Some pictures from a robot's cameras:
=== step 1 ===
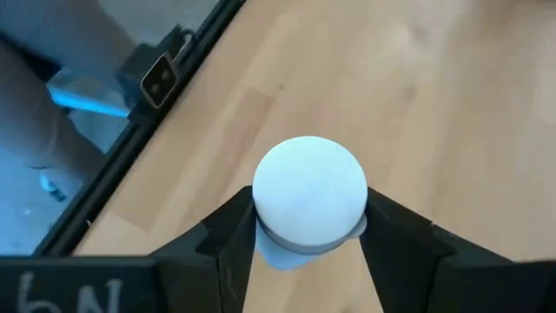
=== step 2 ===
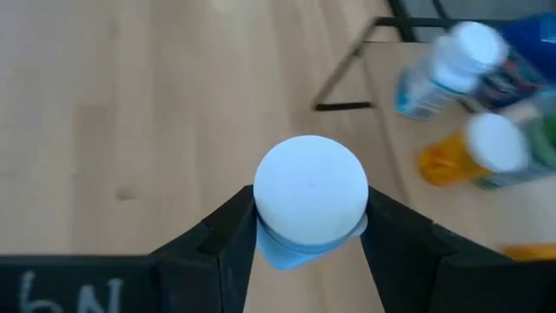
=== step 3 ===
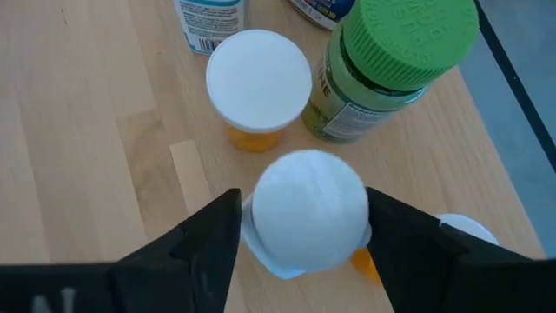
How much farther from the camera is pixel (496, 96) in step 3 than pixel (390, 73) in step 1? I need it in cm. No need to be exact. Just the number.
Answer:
83
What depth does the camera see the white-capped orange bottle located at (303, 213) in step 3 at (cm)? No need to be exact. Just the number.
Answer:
9
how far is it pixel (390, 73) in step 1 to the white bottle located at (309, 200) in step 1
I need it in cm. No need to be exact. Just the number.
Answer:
29
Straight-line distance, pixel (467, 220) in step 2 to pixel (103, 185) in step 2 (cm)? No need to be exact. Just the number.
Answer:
37
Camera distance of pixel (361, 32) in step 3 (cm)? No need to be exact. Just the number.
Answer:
10
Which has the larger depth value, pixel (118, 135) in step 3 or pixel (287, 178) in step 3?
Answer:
pixel (118, 135) in step 3
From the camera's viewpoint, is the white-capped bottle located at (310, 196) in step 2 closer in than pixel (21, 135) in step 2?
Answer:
Yes.
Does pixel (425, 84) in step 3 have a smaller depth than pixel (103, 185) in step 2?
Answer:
Yes.
